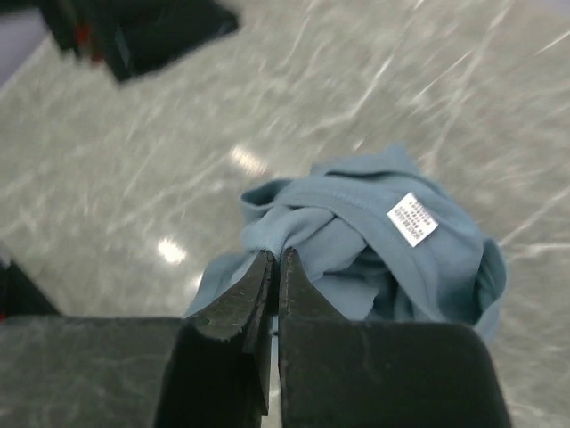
Q1. Need the camera-distance difference: pixel (37, 52) minus pixel (153, 60). No need to be exact.
A1. 37 cm.

Q2. Between pixel (540, 377) and pixel (153, 60), what's the distance? No need to be exact.
A2. 45 cm.

Q3. From this vantage point, how far off is pixel (44, 73)? No need to be exact.
A3. 55 cm.

Q4. distance pixel (530, 109) and pixel (311, 54)
No need to be exact.
A4. 28 cm.

Q5. Can you measure pixel (354, 152) to pixel (37, 52)? No need to be exact.
A5. 53 cm.

